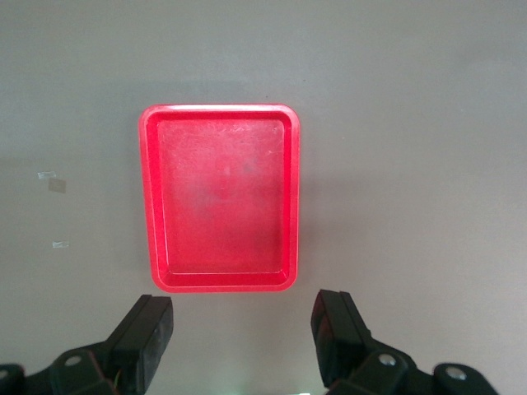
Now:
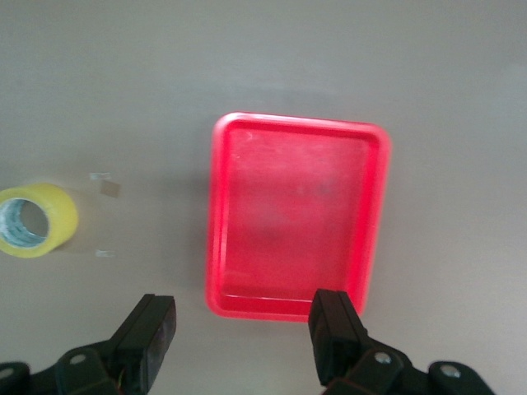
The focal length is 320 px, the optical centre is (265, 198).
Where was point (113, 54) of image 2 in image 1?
[42, 64]
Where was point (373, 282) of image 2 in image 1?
[307, 251]
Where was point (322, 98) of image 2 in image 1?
[235, 85]
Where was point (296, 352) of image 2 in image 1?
[244, 322]
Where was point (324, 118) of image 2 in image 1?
[239, 103]
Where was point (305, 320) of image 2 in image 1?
[247, 290]
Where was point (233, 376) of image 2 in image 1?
[190, 348]
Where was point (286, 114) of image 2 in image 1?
[204, 103]
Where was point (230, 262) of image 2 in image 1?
[173, 242]
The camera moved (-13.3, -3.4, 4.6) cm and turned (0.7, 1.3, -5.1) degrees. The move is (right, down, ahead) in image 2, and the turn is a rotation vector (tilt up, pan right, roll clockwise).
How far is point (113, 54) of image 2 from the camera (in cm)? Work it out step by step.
In image 1: (42, 64)
Lens distortion: small
Corrected for the turn = (42, 64) rotated by (-0.7, -1.3, 5.1) degrees = (45, 47)
Parallax in x = 45 - 113 = -68 px
Pixels from centre = 45 - 265 = -220 px
Depth = (focal length * move right - pixels from centre * move ahead) / parallax = (320 * (-13.3) - (-220) * 4.6) / (-68) = (-4256 - (-1012)) / (-68) = -3244 / (-68) = 47.7 cm
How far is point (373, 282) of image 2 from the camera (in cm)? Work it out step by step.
In image 1: (307, 251)
Lens distortion: small
Corrected for the turn = (307, 251) rotated by (-0.7, -1.3, 5.1) degrees = (295, 258)
Parallax in x = 295 - 373 = -78 px
Pixels from centre = 295 - 265 = 30 px
Depth = (focal length * move right - pixels from centre * move ahead) / parallax = (320 * (-13.3) - 30 * 4.6) / (-78) = (-4256 - 138) / (-78) = -4394 / (-78) = 56.3 cm
